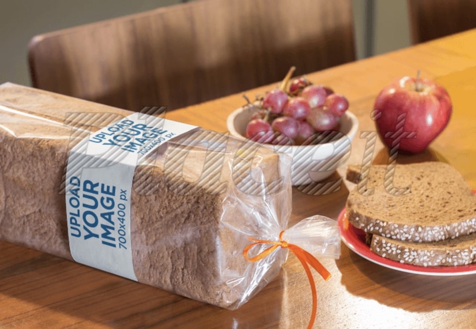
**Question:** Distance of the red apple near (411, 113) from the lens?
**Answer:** 93.3 centimetres.

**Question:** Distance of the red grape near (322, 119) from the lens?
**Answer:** 89.5 centimetres.

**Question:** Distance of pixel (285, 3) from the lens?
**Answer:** 121.8 centimetres.

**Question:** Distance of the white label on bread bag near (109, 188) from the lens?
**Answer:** 74.9 centimetres.

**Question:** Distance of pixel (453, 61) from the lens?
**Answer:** 114.9 centimetres.

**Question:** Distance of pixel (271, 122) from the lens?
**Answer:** 91.2 centimetres.

